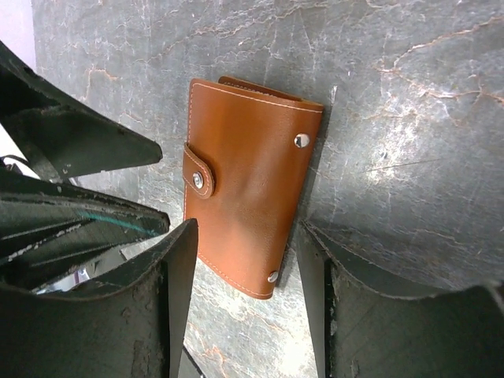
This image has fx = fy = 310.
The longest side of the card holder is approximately 108mm.
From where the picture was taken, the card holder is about 142mm away.
